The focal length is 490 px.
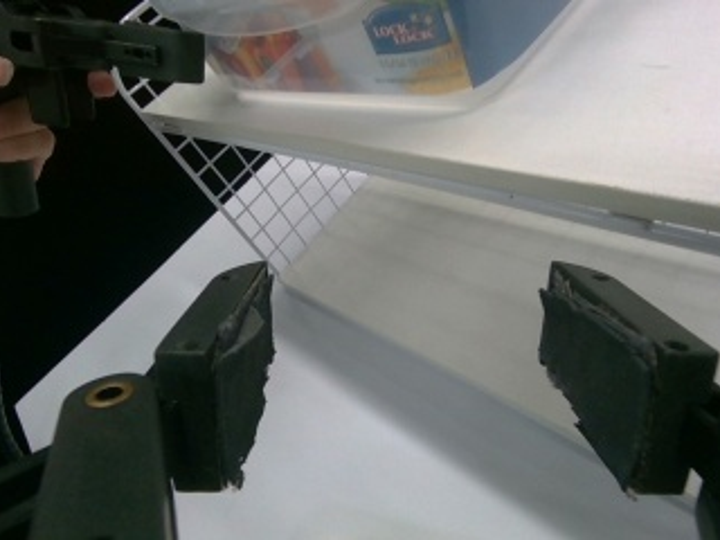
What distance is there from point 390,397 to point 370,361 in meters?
0.037

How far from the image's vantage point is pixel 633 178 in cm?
11.7

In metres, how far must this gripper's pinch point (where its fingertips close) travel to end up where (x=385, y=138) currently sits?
0.082

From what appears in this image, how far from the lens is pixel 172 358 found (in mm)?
69

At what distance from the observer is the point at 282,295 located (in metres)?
0.469

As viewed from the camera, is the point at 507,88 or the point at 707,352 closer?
the point at 707,352

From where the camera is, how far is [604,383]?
0.080 metres

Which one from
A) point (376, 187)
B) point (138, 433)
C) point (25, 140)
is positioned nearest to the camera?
point (138, 433)

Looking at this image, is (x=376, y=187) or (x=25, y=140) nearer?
(x=25, y=140)

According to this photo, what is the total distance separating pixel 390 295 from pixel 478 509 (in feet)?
0.555

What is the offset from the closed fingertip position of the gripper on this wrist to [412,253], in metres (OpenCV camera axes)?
(0.034, -0.021, 0.297)

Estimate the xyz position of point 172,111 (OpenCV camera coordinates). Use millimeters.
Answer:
(-119, -101, 311)

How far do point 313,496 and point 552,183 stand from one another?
0.273 m

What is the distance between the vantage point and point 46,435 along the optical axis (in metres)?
0.488

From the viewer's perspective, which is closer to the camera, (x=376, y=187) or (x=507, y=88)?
(x=507, y=88)

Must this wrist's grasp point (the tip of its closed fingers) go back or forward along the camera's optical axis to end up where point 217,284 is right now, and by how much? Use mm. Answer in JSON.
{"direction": "back", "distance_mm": 21}

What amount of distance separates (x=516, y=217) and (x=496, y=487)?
20.1 centimetres

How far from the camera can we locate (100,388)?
0.069 meters

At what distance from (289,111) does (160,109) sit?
0.478 ft

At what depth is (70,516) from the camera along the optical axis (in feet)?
0.163

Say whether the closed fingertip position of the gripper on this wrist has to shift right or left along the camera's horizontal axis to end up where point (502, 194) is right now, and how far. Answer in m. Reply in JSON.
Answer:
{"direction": "right", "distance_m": 0.033}

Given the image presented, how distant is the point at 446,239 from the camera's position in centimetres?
40.1

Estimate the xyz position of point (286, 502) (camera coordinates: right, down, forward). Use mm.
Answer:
(-49, 157, 330)

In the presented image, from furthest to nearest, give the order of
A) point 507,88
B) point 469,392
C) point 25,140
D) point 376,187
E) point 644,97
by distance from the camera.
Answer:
point 376,187 > point 469,392 > point 25,140 > point 507,88 > point 644,97

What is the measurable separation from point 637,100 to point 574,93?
0.019 metres

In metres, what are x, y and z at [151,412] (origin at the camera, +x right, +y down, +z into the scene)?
(-0.027, 0.019, 0.064)

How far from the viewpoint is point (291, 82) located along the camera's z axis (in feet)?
0.730
